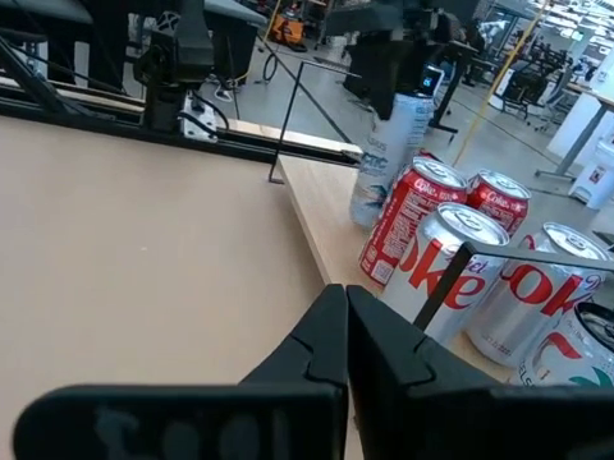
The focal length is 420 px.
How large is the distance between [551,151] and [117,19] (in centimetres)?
491.4

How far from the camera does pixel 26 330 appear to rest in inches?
11.93

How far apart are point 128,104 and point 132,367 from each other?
1.625ft

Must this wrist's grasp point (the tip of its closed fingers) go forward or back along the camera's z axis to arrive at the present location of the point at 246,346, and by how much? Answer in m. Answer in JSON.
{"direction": "forward", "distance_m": 0.246}

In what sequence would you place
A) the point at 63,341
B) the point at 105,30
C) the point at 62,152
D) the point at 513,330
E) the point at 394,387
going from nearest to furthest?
the point at 394,387 < the point at 63,341 < the point at 513,330 < the point at 62,152 < the point at 105,30

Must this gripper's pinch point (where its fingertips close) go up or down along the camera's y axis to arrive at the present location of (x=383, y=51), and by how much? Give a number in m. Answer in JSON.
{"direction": "up", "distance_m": 0.188}

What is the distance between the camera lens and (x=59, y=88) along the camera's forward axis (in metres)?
0.649

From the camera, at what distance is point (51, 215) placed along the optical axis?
1.379 ft

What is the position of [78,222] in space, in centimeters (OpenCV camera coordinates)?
(-23.5, -0.7, 42.4)

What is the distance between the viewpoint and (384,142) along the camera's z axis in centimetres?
44.5

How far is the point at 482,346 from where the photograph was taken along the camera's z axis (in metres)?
0.365

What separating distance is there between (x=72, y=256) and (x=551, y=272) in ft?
1.346

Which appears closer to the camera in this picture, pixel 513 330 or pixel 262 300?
pixel 513 330

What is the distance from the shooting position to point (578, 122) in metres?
4.418

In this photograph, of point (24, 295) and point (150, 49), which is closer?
point (24, 295)

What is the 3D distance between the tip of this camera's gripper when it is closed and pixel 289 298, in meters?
0.323

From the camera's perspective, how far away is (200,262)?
43.1 centimetres

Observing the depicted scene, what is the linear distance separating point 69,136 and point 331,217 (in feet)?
1.247

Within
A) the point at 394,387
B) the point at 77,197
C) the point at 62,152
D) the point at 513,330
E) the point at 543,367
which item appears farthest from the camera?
the point at 62,152

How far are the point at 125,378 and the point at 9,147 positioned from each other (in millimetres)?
373

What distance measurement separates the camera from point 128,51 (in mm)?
978

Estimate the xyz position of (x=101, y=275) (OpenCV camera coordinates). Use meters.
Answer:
(-0.186, 0.041, 0.373)

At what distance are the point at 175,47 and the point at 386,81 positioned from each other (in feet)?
1.036

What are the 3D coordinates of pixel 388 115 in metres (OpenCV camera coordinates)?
(0.084, -0.118, 0.428)

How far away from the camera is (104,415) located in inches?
1.32

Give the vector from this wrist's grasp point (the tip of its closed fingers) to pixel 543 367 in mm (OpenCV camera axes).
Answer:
(142, 70, 157)

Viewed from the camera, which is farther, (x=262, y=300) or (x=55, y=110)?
(x=55, y=110)
